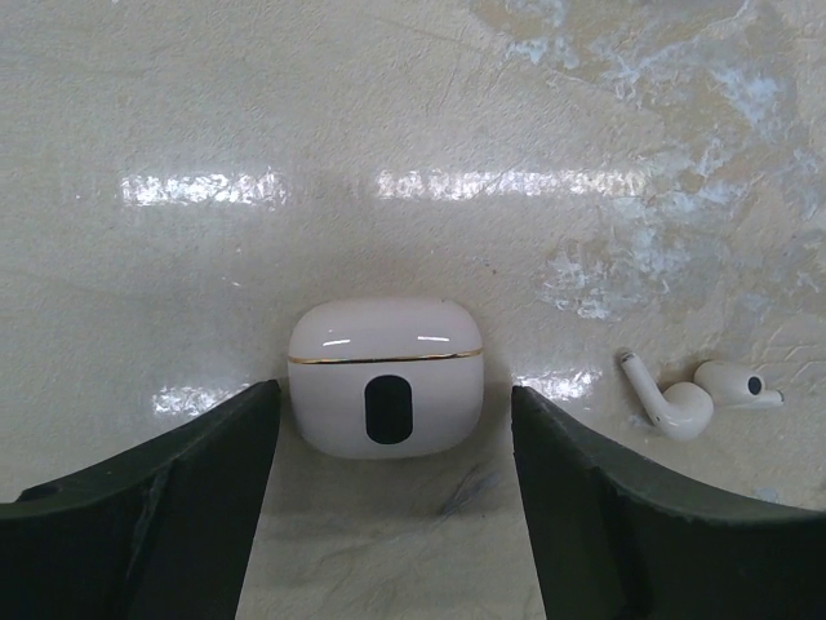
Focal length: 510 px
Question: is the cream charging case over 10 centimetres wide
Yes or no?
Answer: no

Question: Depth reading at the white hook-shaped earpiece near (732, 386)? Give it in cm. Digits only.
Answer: 14.7

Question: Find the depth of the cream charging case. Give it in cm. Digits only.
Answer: 12.9

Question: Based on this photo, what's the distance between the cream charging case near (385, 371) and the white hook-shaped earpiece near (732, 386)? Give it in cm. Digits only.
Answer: 10.3

